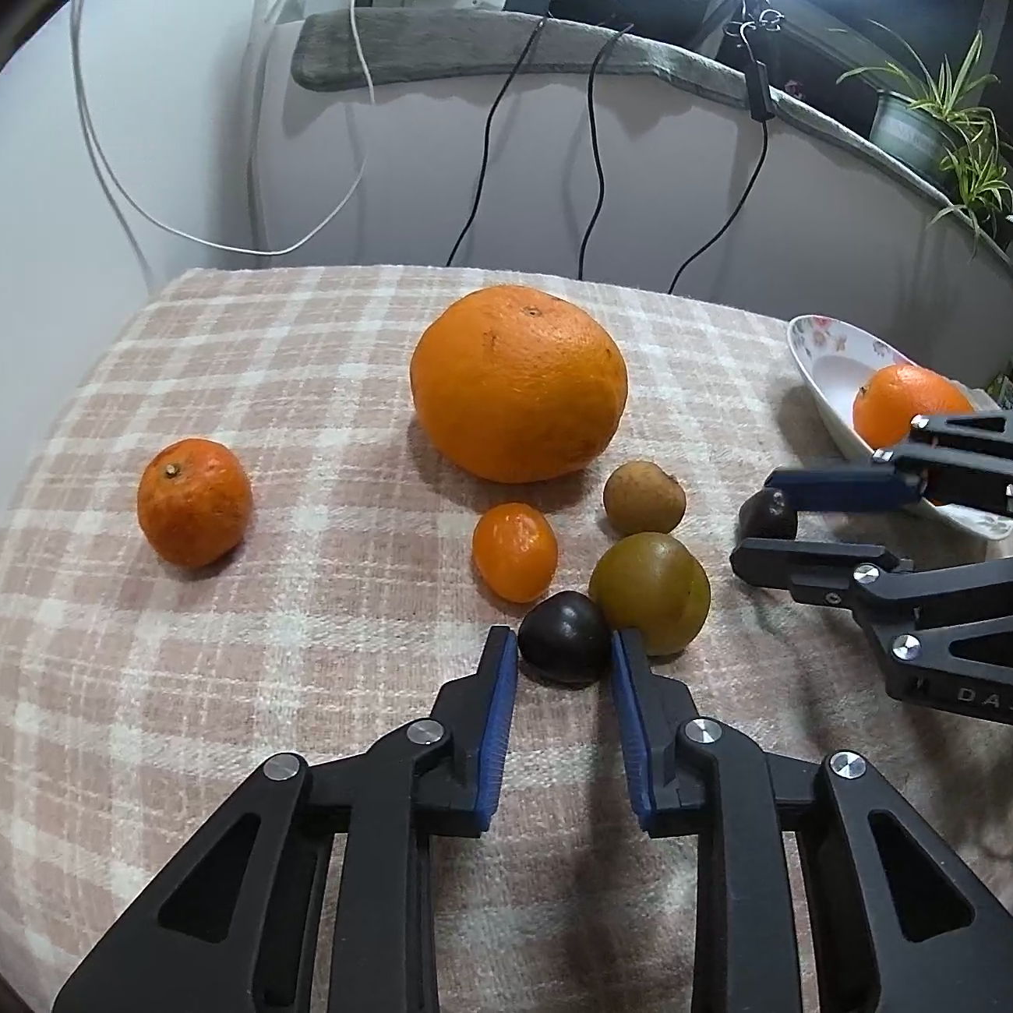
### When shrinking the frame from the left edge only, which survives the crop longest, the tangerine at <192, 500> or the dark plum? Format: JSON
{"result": "the dark plum"}

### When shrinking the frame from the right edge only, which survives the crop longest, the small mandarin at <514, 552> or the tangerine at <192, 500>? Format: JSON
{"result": "the tangerine"}

